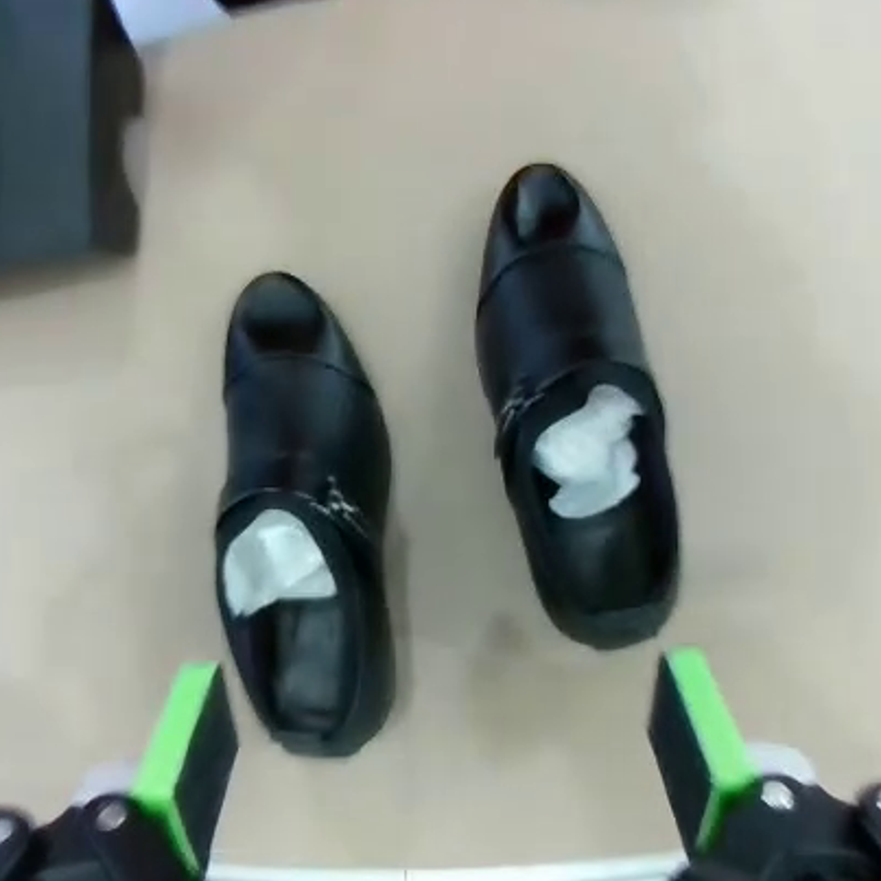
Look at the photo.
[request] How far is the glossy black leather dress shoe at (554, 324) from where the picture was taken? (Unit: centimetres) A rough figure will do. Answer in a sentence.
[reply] The distance from the camera to the glossy black leather dress shoe at (554, 324) is 38 cm.
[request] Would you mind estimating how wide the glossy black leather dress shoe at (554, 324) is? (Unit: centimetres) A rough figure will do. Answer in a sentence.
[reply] Width-wise, the glossy black leather dress shoe at (554, 324) comes in at 8 cm.
